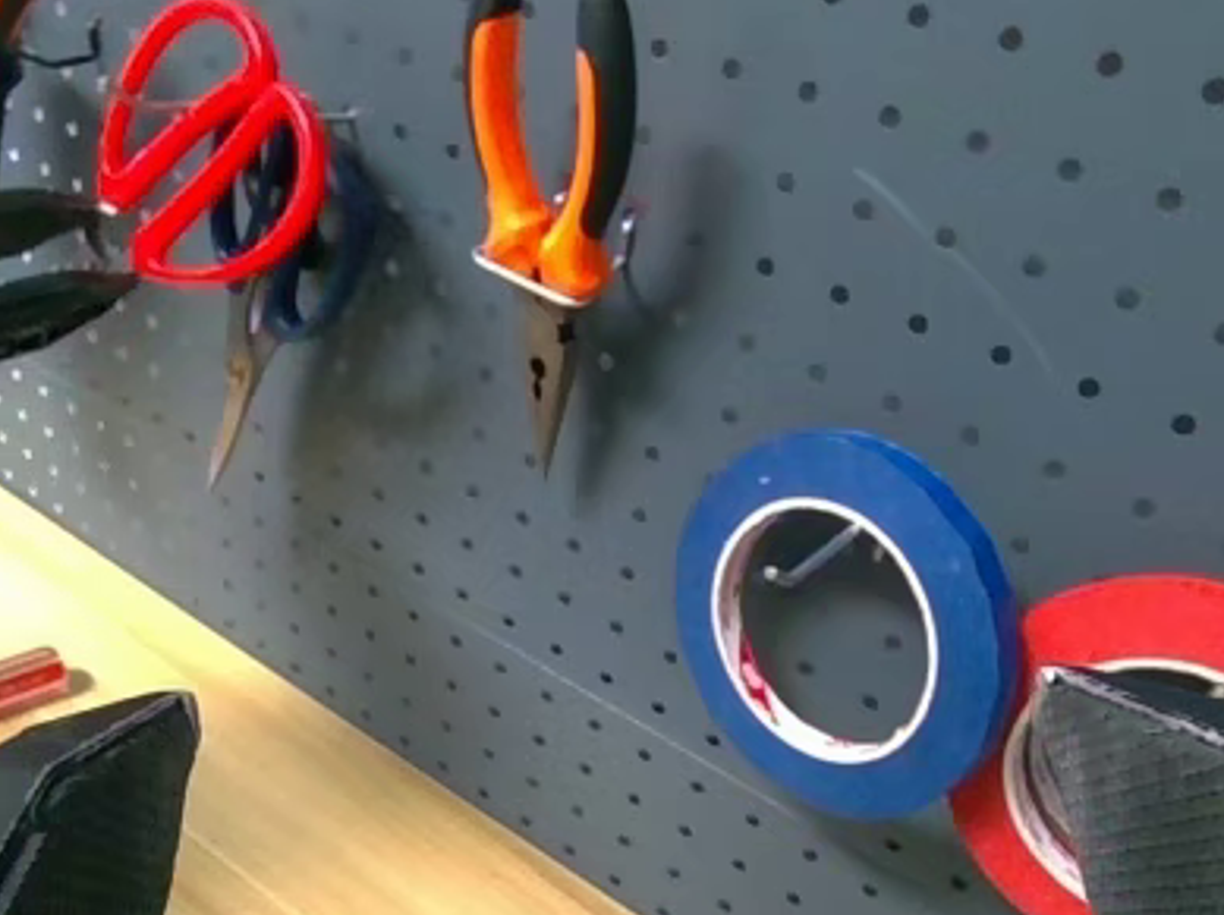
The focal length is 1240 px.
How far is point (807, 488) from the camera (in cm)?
35.2
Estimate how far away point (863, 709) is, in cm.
39.6
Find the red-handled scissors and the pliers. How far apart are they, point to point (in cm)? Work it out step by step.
Red-handled scissors: pixel (250, 105), depth ≈ 39.2 cm
Pliers: pixel (549, 253), depth ≈ 36.0 cm
Offset in the image plane ≈ 11.1 cm
Depth offset = 39.2 − 36.0 = 3.2 cm
Straight-line distance = √(offset in the image plane² + depth offset²) = √(11.1² + 3.2²) = 11.6 cm
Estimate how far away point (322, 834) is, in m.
0.524
